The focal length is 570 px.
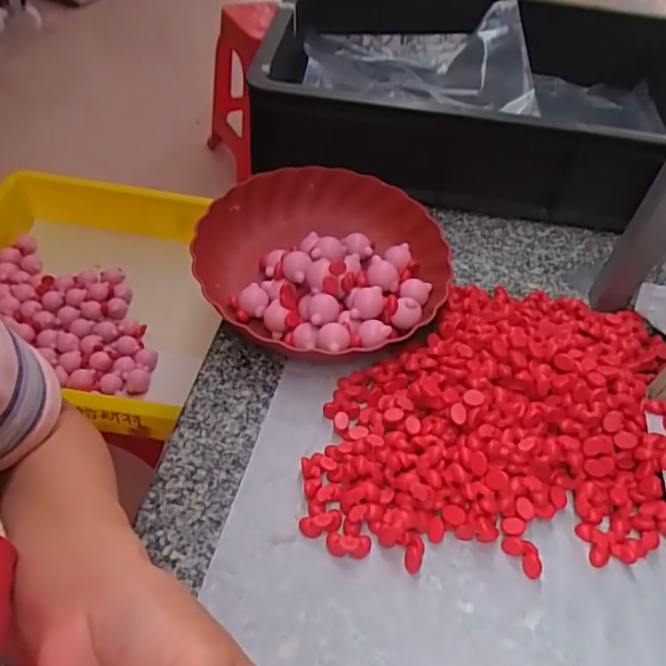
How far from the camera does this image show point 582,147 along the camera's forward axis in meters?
0.598

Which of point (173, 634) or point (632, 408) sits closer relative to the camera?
point (173, 634)

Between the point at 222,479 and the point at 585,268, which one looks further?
the point at 585,268

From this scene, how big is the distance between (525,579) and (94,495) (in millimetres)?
300

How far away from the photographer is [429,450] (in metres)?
0.429

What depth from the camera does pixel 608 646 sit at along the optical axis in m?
0.381

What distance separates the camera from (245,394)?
1.610ft

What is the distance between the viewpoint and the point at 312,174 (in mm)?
616

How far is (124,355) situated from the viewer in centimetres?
78.6

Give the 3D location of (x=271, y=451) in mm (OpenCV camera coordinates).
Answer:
(-49, 95, 455)

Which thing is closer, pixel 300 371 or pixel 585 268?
pixel 300 371

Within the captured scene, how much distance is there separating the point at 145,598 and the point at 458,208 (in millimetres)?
574

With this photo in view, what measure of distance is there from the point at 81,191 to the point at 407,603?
2.783ft

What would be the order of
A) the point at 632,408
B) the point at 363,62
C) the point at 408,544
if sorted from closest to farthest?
the point at 408,544, the point at 632,408, the point at 363,62

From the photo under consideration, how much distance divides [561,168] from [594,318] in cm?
18.0

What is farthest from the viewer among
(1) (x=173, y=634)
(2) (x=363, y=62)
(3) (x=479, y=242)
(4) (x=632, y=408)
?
(2) (x=363, y=62)

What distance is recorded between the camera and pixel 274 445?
46.0 cm

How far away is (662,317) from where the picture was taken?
0.566 m

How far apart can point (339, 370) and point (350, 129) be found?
0.880 feet

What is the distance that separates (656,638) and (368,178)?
0.475 m

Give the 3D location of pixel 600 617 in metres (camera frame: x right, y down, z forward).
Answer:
(0.186, 0.198, 0.394)

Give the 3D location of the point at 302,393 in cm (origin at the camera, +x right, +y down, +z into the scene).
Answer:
(-2.6, 5.3, 49.5)

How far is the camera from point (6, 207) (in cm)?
93.7
